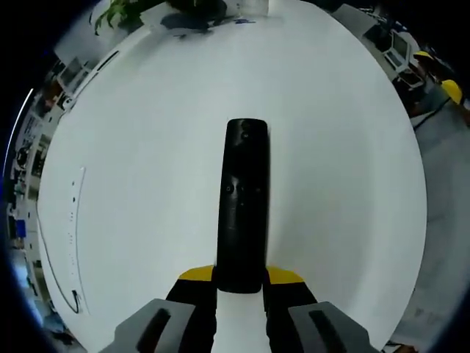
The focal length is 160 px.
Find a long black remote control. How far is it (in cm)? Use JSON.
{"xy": [241, 207], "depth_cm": 12.4}
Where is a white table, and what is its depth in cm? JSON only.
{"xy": [147, 147], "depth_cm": 15.3}
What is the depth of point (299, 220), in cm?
13.1
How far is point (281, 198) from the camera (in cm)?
13.6
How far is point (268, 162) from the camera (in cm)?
14.2
